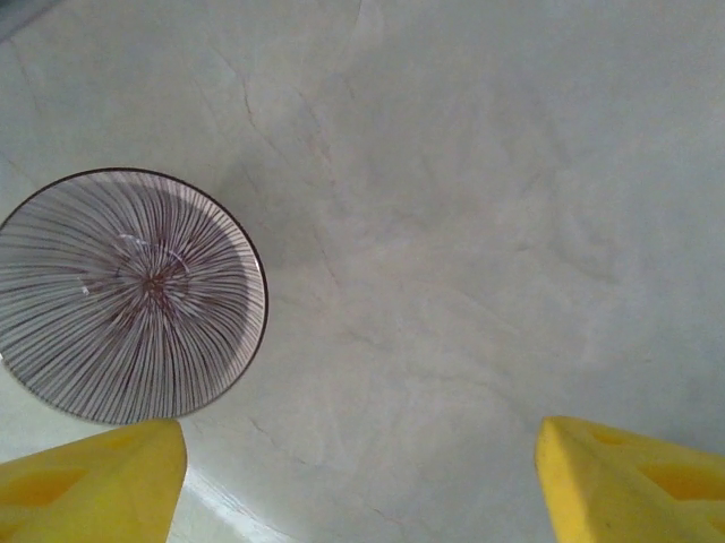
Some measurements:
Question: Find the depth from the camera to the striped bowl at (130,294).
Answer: The camera is 22.9 centimeters from the striped bowl at (130,294).

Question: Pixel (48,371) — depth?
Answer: Maybe 19.4 centimeters.

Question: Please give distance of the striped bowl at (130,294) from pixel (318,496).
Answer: Just about 17.7 centimeters.

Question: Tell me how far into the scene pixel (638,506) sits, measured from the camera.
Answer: Close to 6.1 centimeters.

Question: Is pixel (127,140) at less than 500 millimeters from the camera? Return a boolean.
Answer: True

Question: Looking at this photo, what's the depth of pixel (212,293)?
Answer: The camera is 23.5 centimeters from pixel (212,293).

